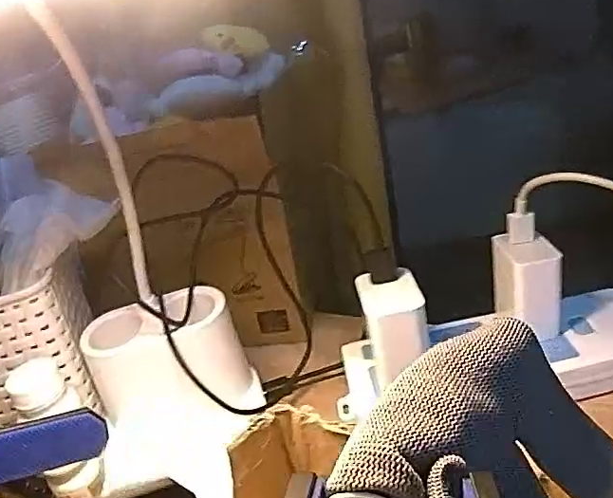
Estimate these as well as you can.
Q1. is pixel column 156, row 473 further away than 0.6 meters from cam
(yes/no)
A1. no

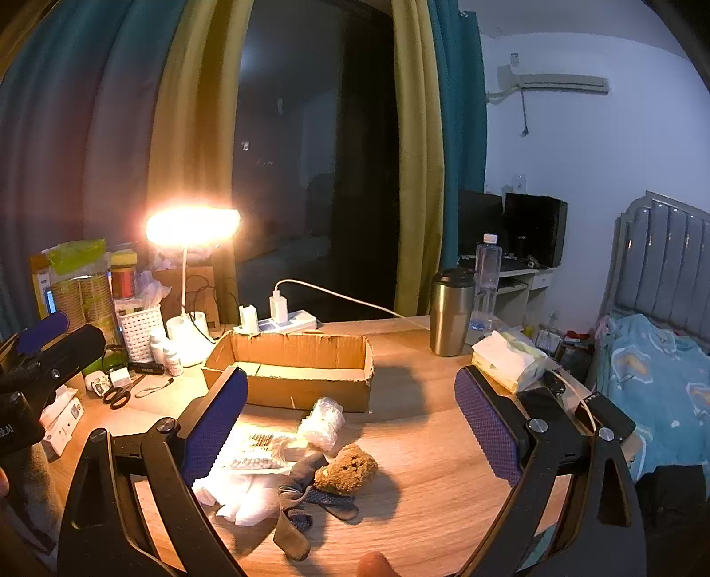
Q2. is pixel column 350, row 474 further away than 0.099 meters from cam
(yes/no)
A2. yes

